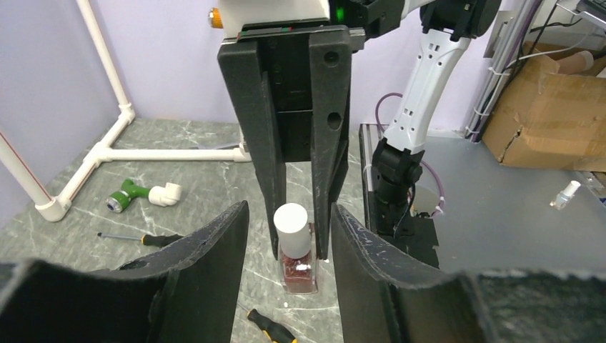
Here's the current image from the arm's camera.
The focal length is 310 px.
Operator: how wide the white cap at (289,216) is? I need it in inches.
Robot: 0.6 inches
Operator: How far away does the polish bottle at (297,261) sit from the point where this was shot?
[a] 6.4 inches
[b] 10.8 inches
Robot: [a] 6.4 inches
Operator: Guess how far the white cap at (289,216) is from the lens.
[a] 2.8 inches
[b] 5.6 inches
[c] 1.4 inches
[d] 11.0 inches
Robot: [b] 5.6 inches
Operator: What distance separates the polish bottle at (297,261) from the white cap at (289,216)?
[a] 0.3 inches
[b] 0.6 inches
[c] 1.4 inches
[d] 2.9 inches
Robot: [c] 1.4 inches
